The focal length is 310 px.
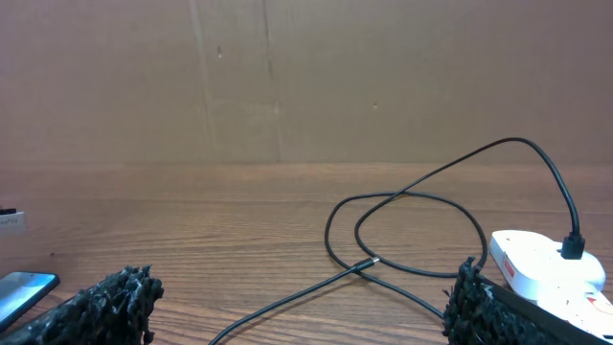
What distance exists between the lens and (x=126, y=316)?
0.267 feet

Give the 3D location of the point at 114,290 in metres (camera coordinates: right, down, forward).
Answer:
(-0.047, 0.030, 0.077)

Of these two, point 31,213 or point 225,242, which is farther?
point 31,213

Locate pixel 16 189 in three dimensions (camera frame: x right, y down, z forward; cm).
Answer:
(-60.1, 3.8, 64.4)

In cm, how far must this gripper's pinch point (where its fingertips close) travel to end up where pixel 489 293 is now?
5.0

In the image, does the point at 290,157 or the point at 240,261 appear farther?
the point at 290,157

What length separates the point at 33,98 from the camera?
71.1 centimetres

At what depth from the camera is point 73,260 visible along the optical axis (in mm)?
415

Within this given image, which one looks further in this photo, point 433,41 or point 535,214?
point 433,41

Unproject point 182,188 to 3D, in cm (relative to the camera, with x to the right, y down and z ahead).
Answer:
(-23.0, 3.2, 58.8)

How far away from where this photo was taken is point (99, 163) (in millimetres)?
751

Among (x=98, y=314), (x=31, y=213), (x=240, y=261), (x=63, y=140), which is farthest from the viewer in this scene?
(x=63, y=140)

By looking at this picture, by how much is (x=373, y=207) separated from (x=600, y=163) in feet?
1.437

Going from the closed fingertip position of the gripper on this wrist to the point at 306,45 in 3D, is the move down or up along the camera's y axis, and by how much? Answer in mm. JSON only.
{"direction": "up", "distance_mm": 264}

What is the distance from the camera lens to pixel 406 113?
23.00 inches

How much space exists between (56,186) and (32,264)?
0.293 meters

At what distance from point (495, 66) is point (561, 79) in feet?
0.357

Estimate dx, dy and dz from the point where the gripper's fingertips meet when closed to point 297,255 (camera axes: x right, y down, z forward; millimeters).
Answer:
(-8, 70, 295)

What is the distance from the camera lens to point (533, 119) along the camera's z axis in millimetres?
549

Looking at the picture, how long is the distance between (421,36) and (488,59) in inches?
4.67

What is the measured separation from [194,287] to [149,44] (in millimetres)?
500

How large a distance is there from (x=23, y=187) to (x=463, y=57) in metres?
0.906

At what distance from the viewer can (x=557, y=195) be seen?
46.5 cm

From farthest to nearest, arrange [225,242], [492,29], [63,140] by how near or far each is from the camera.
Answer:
1. [63,140]
2. [492,29]
3. [225,242]

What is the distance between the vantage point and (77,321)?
0.212ft

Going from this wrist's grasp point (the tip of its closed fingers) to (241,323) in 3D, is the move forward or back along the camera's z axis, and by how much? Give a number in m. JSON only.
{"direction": "forward", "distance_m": 0.207}

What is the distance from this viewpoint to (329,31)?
0.550 m
